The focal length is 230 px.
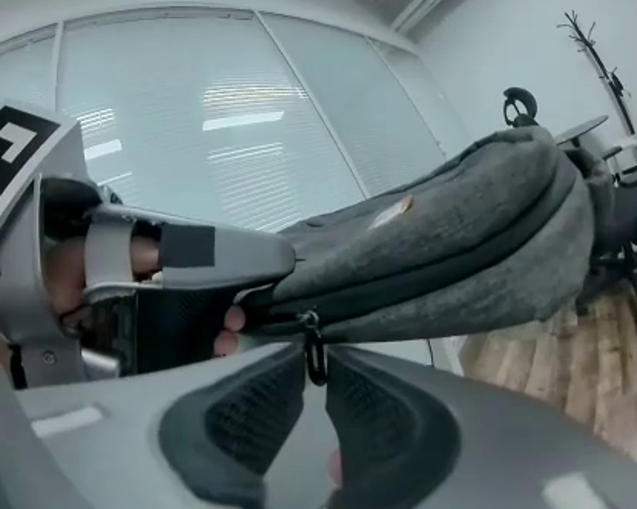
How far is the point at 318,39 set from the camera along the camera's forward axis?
1.18 meters

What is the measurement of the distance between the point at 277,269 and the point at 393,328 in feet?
0.21

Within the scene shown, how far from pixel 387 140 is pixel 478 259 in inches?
55.19

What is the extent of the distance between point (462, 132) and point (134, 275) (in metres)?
2.89

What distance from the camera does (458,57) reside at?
1905 mm

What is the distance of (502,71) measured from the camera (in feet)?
5.41

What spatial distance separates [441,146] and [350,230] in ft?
6.05

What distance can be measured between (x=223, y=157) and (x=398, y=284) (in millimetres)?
824

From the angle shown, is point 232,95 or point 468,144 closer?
point 232,95

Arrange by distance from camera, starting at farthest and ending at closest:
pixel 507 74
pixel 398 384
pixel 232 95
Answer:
pixel 507 74 → pixel 232 95 → pixel 398 384

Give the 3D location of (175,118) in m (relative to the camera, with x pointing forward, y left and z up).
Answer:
(0.664, 0.515, 0.478)

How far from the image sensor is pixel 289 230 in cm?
44.8

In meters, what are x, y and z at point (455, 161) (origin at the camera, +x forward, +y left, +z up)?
(0.283, -0.194, 0.127)

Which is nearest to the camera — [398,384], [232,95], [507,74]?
[398,384]

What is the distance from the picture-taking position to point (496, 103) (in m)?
1.87

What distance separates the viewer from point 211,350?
120 millimetres

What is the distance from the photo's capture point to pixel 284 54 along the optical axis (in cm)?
99.4

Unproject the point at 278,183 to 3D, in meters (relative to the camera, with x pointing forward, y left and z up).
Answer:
(0.831, 0.150, 0.266)

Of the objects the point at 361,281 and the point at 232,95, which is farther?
the point at 232,95

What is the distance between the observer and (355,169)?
1.05m

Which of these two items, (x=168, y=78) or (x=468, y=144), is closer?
(x=168, y=78)

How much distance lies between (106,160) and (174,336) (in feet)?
2.60

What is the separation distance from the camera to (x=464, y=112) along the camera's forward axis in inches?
85.47
